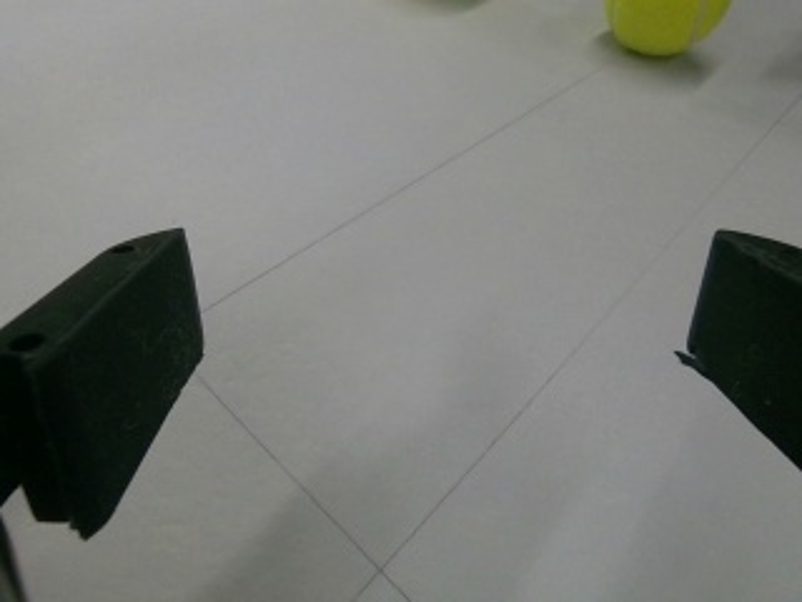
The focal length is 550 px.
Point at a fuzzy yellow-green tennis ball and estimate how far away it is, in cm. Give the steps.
Location: (660, 26)
Edge pixels: (612, 27), (715, 27)
Size in the image = 715 − 612 = 103 px
True size ≈ 5.4 cm
Distance from the camera = focal length × true size ÷ size in the image = 550 × 5.4 ÷ 103 = 28.8 cm
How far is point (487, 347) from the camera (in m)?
0.170
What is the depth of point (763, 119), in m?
0.291
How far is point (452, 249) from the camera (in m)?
0.198
